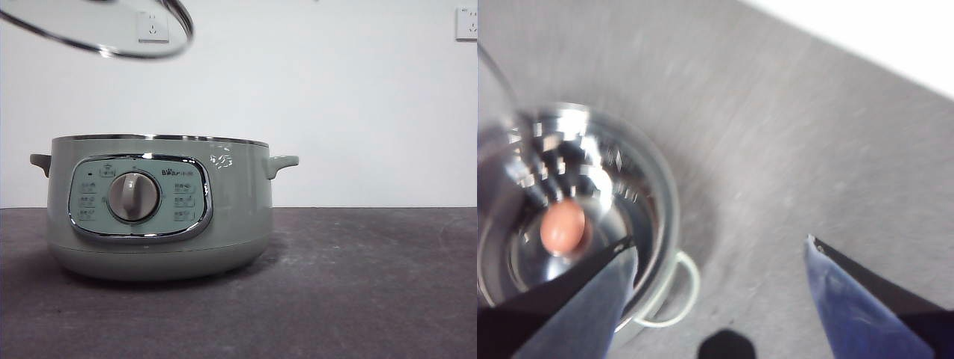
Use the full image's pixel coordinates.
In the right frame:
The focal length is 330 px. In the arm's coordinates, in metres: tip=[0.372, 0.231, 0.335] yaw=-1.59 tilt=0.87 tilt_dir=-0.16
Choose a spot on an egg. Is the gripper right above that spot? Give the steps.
Egg: pixel (562, 226)
Going straight down, the gripper lands at: (676, 318)
Error right in the picture ≈ -0.132 m
Error up in the picture ≈ 0.081 m
Picture right, in the arm's axes = (cos(yaw), sin(yaw)) = (cos(-1.59), sin(-1.59)) = (-0.019, -1.000)
Picture up, in the arm's axes = (-sin(yaw), cos(yaw)) = (1.000, -0.019)
Move = error right × picture right + error up × picture up = -0.132 × (-0.019, -1.000) + 0.081 × (1.000, -0.019) = (0.084, 0.130) m
Goal = tip + move = (0.372, 0.231) + (0.084, 0.130) = (0.456, 0.361) m
Distance to move = √(0.084² + 0.130²) = 0.155 m
Lined up (within 0.02 m)? 0.155 ≥ 0.02, so no
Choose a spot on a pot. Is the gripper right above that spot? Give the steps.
Pot: pixel (667, 195)
Going straight down, the gripper lands at: (676, 318)
Error right in the picture ≈ -0.024 m
Error up in the picture ≈ 0.098 m
Picture right, in the arm's axes = (cos(yaw), sin(yaw)) = (cos(-1.59), sin(-1.59)) = (-0.019, -1.000)
Picture up, in the arm's axes = (-sin(yaw), cos(yaw)) = (1.000, -0.019)
Move = error right × picture right + error up × picture up = -0.024 × (-0.019, -1.000) + 0.098 × (1.000, -0.019) = (0.098, 0.022) m
Goal = tip + move = (0.372, 0.231) + (0.098, 0.022) = (0.470, 0.253) m
Distance to move = √(0.098² + 0.022²) = 0.100 m
Lined up (within 0.02 m)? 0.100 ≥ 0.02, so no
